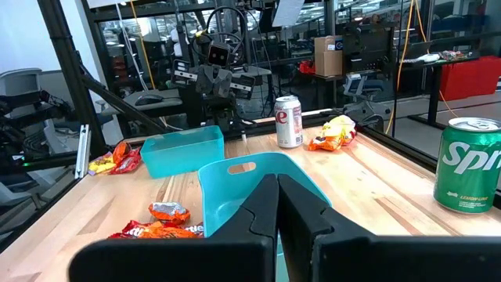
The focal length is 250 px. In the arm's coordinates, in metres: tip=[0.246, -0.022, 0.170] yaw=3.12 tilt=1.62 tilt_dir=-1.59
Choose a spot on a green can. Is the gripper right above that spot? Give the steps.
Green can: pixel (468, 165)
Going straight down, the gripper lands: below the picture
Offset right in the picture ≈ 0.249 m
Offset up in the picture ≈ 0.196 m
Picture right, in the arm's axes = (cos(yaw), sin(yaw)) = (cos(3.12), sin(3.12)) = (-1.000, 0.022)
Picture up, in the arm's axes = (-sin(yaw), cos(yaw)) = (-0.022, -1.000)
Move = offset right · picture right + offset up · picture up = 0.249 · (-1.000, 0.022) + 0.196 · (-0.022, -1.000) = (-0.253, -0.191) m
Goal = tip + move = (0.246, -0.022) + (-0.253, -0.191) = (-0.007, -0.213) m
Length of the move = √((-0.253)² + (-0.191)²) = 0.317 m
Lined up (within 0.02 m)? 0.317 ≥ 0.02, so no
